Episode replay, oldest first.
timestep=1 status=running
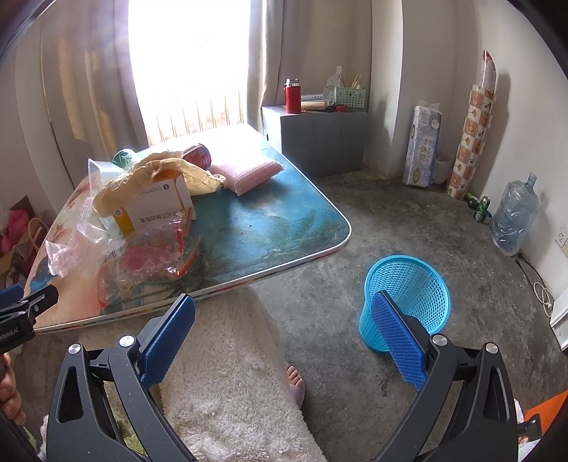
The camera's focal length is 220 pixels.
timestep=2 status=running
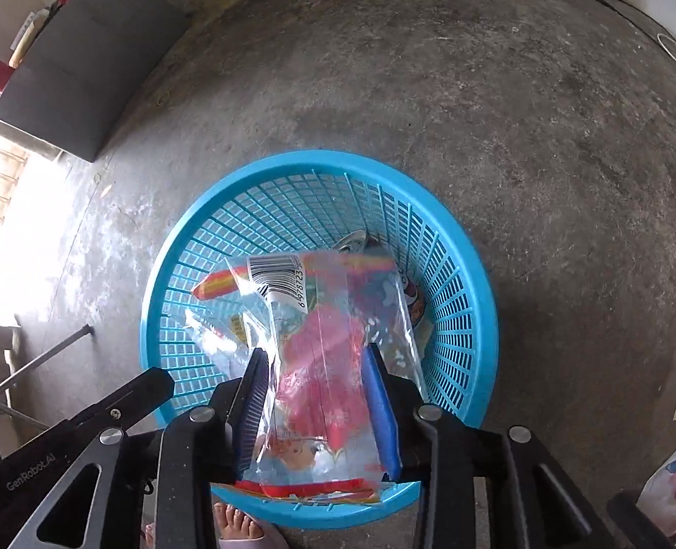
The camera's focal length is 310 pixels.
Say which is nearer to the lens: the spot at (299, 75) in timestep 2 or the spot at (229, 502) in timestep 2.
The spot at (229, 502) in timestep 2

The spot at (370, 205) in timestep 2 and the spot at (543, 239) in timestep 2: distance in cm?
26.7 cm

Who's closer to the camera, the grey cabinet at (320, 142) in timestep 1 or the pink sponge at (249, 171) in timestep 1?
The pink sponge

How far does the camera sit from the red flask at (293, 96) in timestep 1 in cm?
94.9 cm

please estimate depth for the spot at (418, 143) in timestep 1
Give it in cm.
104.9 cm

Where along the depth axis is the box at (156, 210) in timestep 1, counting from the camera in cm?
24.6 cm

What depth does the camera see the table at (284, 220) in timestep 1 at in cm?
27.9 cm

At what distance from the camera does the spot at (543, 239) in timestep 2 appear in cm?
33.4 cm

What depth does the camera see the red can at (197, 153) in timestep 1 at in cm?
33.6 cm

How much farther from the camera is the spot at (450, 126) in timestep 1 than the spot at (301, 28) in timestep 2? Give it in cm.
50.7 cm

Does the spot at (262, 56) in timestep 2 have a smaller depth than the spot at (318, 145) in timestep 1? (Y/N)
Y

